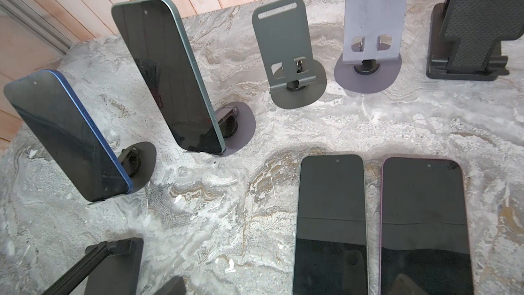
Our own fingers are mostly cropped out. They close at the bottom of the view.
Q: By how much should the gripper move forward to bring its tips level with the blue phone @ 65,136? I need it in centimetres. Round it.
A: around 18 centimetres
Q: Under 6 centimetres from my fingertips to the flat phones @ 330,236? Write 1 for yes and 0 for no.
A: 0
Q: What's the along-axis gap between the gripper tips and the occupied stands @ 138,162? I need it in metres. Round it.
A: around 0.24 metres
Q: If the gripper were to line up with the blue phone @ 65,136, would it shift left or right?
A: left
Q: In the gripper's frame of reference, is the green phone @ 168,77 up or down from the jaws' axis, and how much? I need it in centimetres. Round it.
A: 7 centimetres up
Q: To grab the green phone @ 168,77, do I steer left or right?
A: left
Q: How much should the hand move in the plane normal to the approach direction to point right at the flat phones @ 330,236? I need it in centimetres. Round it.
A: 4 centimetres right, 7 centimetres down
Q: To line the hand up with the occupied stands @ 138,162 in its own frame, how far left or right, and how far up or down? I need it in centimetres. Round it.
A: 24 centimetres left, 6 centimetres down
